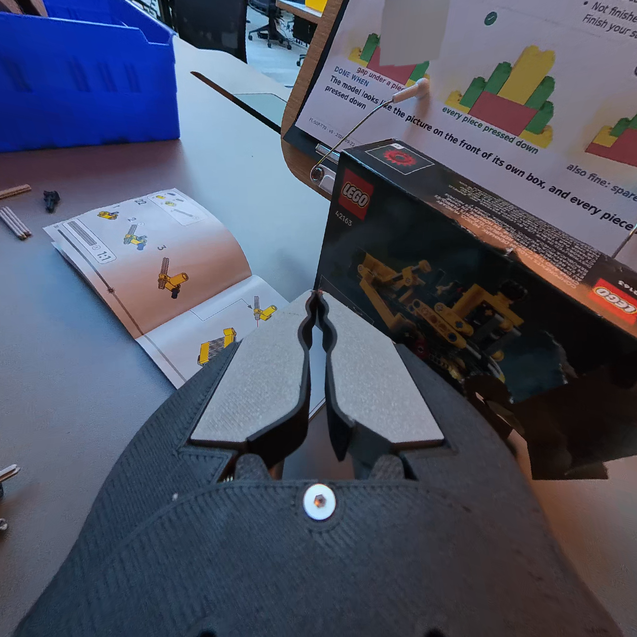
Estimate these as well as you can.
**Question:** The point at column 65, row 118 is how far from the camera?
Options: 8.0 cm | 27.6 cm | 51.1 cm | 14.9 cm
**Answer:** 27.6 cm

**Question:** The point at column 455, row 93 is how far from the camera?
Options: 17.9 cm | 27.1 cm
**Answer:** 17.9 cm

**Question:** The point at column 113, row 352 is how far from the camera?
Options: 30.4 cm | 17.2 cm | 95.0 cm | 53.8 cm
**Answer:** 17.2 cm

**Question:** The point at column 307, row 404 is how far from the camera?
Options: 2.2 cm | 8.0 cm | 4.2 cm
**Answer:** 8.0 cm

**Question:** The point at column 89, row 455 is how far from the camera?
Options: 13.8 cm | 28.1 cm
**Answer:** 13.8 cm

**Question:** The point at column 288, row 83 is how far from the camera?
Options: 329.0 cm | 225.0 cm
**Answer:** 329.0 cm

